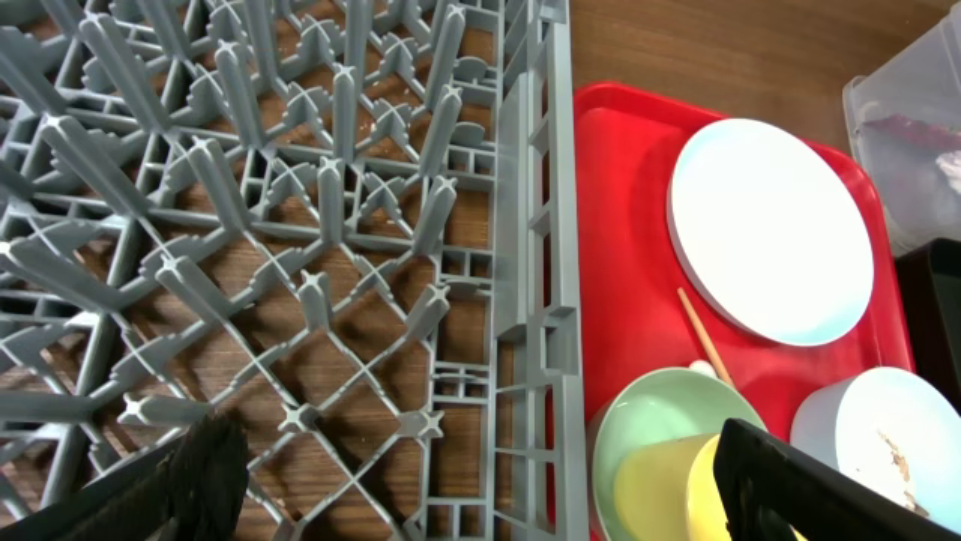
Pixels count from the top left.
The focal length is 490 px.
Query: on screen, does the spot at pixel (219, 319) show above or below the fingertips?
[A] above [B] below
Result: [A]
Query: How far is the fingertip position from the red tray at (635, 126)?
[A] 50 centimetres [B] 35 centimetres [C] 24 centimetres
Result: [B]
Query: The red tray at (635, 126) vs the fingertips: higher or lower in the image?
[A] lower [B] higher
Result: [B]
